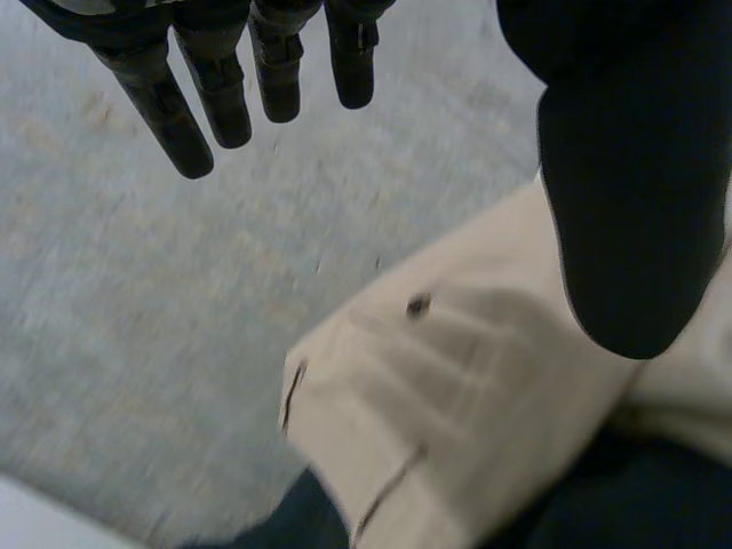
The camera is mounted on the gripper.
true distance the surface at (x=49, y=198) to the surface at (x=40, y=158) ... 0.037 metres
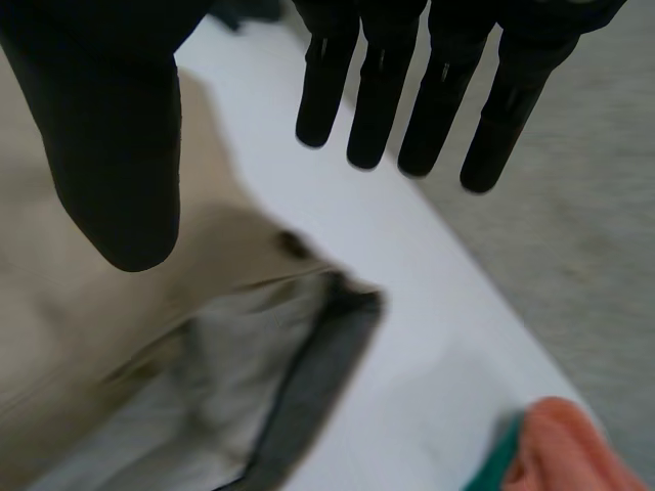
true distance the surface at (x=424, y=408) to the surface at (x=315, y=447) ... 0.136 metres
